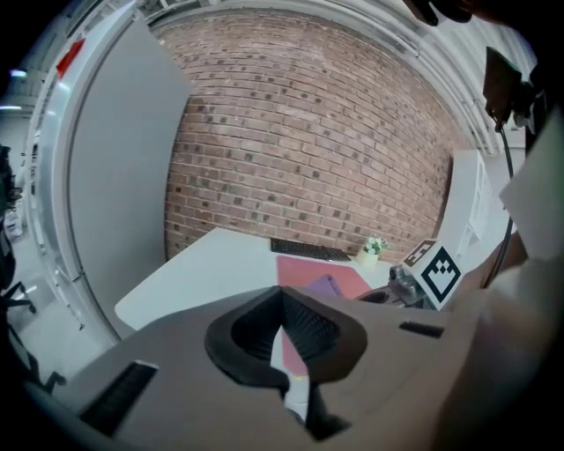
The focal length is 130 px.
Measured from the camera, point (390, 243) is 0.81 meters away.
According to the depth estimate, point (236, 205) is 0.68 meters from the camera.
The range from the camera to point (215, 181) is 0.64 meters.
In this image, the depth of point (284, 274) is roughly 0.45 meters.
